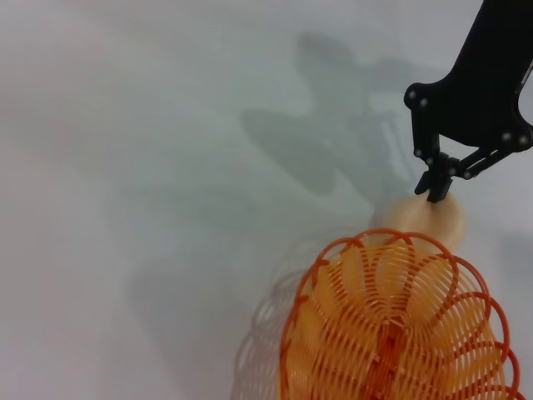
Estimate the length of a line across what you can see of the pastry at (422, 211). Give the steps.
Physical span ≈ 5.3 cm
Opposite edges: (397, 202), (464, 227)
Apparent span = √((464 - 397)² + (227 - 202)²) = 72 px
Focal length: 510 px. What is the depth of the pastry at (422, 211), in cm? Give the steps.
Depth = focal length · physical span / apparent span = 510 · 5.3 / 72 = 37.5 cm
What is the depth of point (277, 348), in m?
0.309
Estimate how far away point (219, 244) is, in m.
0.345
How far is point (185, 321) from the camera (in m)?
0.305
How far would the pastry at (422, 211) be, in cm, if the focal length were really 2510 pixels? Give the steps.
Depth = focal length · physical span / apparent span = 2510 · 5.3 / 72 = 184.8 cm
